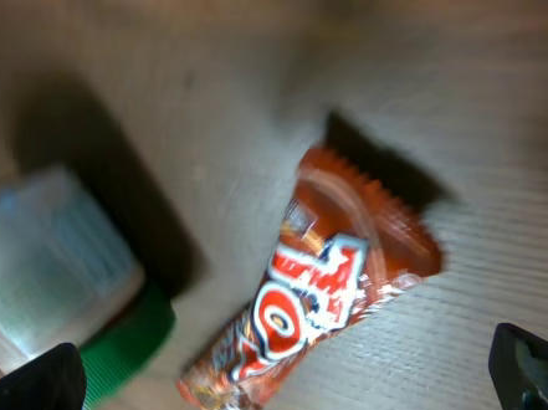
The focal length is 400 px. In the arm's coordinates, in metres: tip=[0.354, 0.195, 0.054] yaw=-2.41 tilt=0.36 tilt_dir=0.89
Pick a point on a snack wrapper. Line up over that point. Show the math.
Snack wrapper: pixel (356, 254)
Going straight down, the gripper lands at: (319, 279)
Gap right in the picture ≈ 0.009 m
Gap up in the picture ≈ 0.010 m
Picture right, in the arm's axes = (cos(yaw), sin(yaw)) = (cos(-2.41), sin(-2.41)) = (-0.744, -0.668)
Picture up, in the arm's axes = (-sin(yaw), cos(yaw)) = (0.668, -0.744)
Move = gap right * picture right + gap up * picture up = 0.009 * (-0.744, -0.668) + 0.010 * (0.668, -0.744) = (0.000, -0.013) m
Target = tip + move = (0.354, 0.195) + (0.000, -0.013) = (0.354, 0.182) m
Length of the move = sqrt(0.000^2 + (-0.013)^2) = 0.013 m
Already lined up (within 0.02 m)? 0.013 < 0.02, so yes
